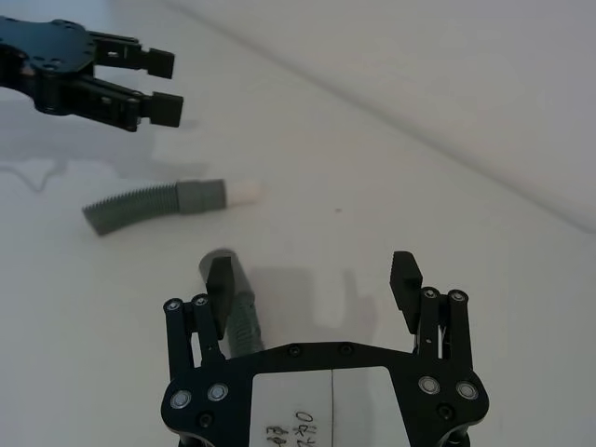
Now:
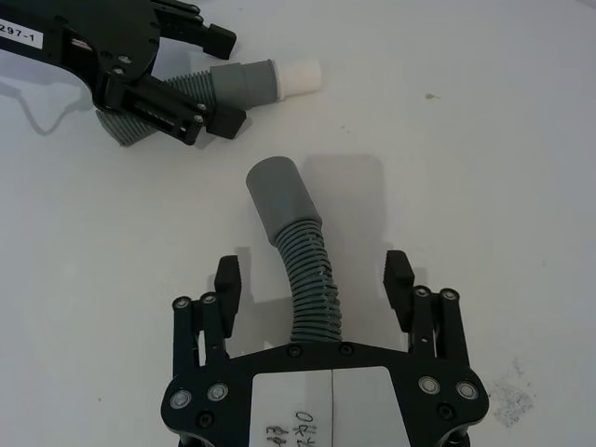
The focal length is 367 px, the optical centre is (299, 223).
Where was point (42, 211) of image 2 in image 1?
[19, 284]
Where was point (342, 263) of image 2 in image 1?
[267, 329]
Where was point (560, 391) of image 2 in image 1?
hidden
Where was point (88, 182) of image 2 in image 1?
[64, 261]
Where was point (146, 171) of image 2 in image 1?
[116, 255]
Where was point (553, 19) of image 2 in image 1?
[416, 166]
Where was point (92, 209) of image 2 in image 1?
[65, 284]
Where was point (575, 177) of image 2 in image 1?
[430, 270]
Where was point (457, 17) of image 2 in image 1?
[355, 159]
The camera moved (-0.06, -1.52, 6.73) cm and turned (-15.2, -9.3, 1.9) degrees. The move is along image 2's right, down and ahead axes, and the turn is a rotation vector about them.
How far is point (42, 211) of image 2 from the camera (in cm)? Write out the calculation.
Match in image 1: (19, 284)
Lens distortion: small
With the camera's turn undone = (19, 284) rotated by (15.2, 9.3, -1.9) degrees = (106, 192)
Disparity in x = 106 - 42 = 64 px
Pixels from centre = 106 - 299 = -193 px
Depth = (focal length * move right - pixels from centre * move ahead) / disparity = (367 * (-0.06) - (-193) * 6.73) / 64 = (-22.02 - (-1298.89)) / 64 = 1276.87 / 64 = 20.0 cm
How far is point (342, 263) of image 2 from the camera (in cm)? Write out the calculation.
Match in image 1: (267, 329)
Lens distortion: small
With the camera's turn undone = (267, 329) rotated by (15.2, 9.3, -1.9) degrees = (329, 229)
Disparity in y = 229 - 263 = -34 px
Pixels from centre = 229 - 223 = 6 px
Depth = (focal length * move down - pixels from centre * move ahead) / disparity = (367 * (-1.52) - 6 * 6.73) / (-34) = (-557.84 - 40.38) / (-34) = -598.22 / (-34) = 17.6 cm
